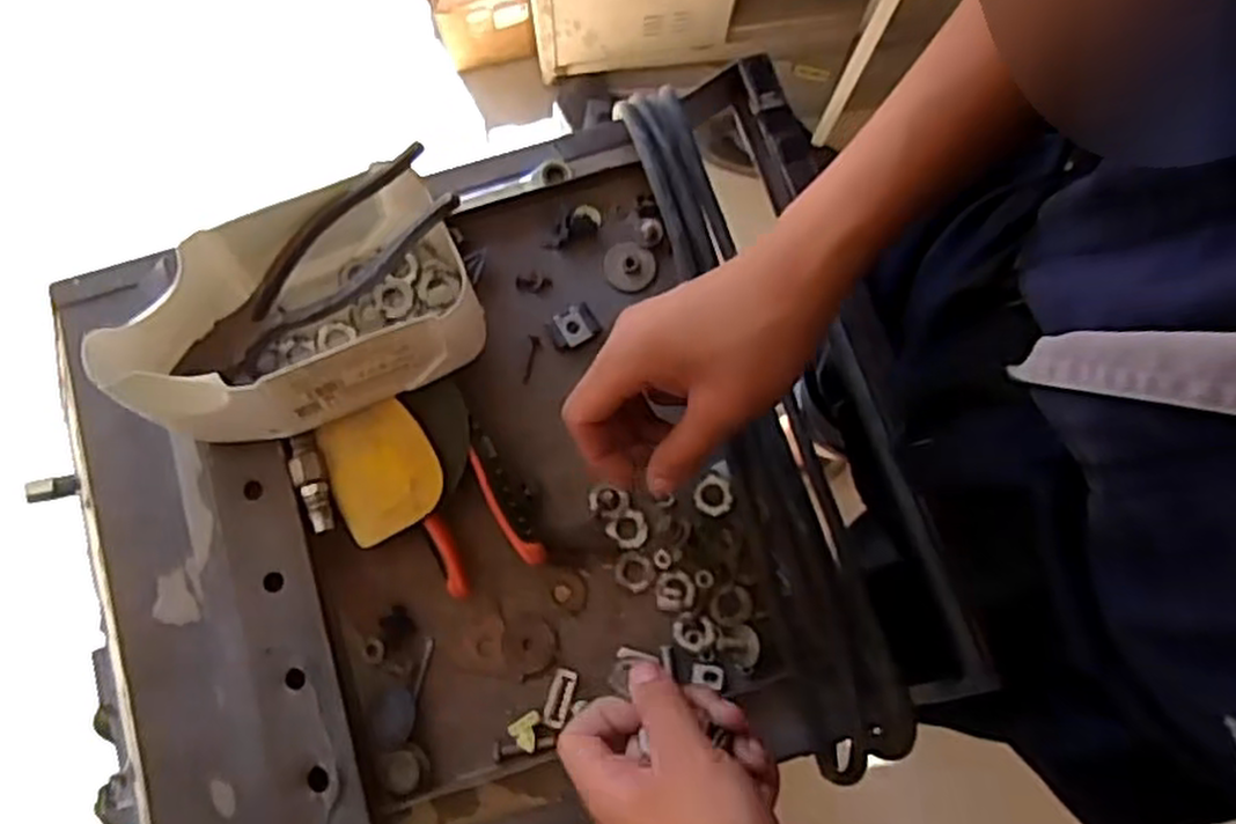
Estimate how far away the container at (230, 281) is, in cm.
44.5
